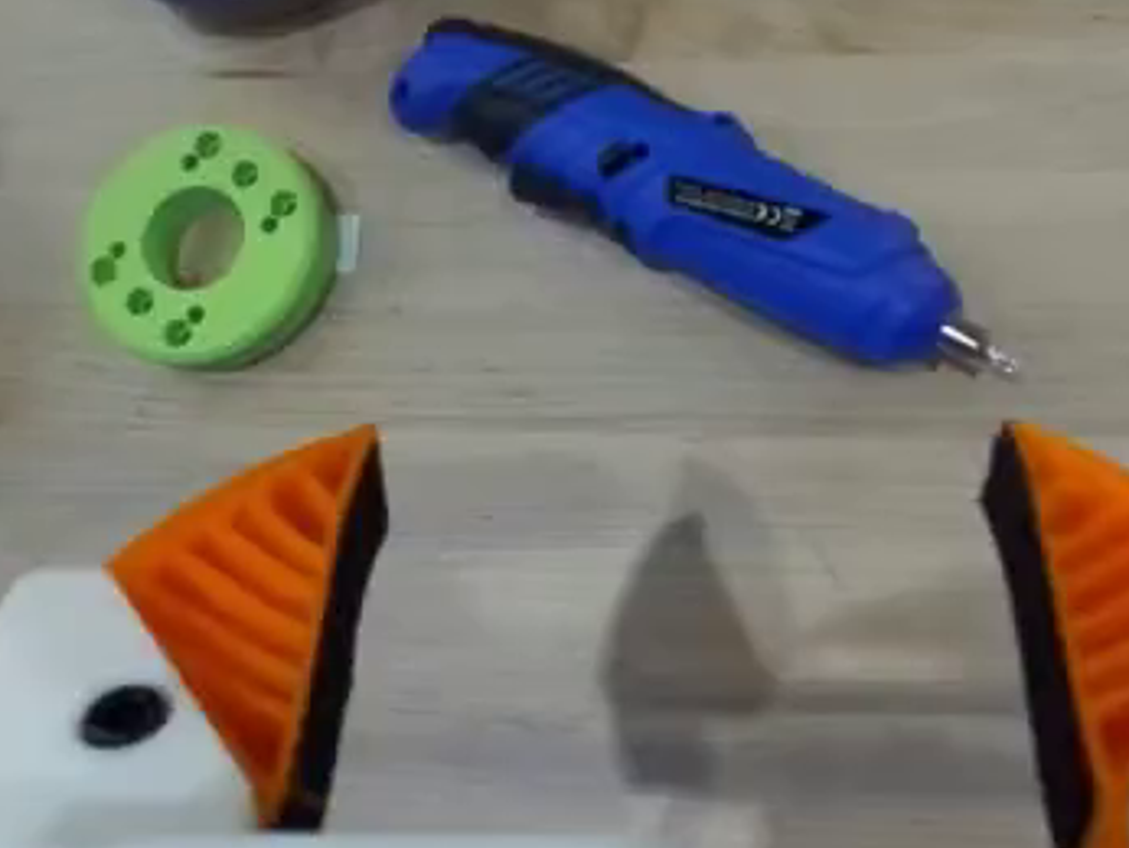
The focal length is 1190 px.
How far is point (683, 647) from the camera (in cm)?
39.0
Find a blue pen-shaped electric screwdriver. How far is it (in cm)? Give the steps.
Pixel: (654, 167)
Edge pixels: (685, 271), (748, 134)
Apparent size = √((748 - 685)² + (271 - 134)²) = 151 px
True size ≈ 4.8 cm
Depth = focal length × true size / apparent size = 1190 × 4.8 / 151 = 37.8 cm
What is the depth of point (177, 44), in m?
0.459
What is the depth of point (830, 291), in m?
0.346
